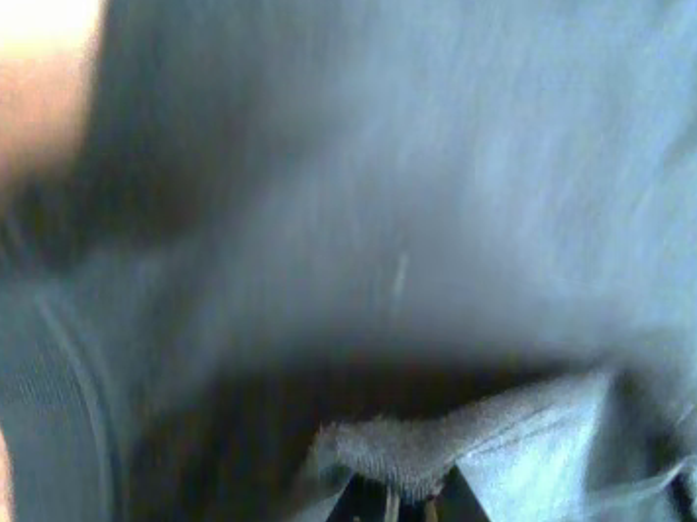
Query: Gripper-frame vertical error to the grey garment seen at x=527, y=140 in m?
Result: Up 0.031 m
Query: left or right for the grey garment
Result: Right
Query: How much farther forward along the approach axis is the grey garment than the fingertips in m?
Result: Approx. 0.076 m
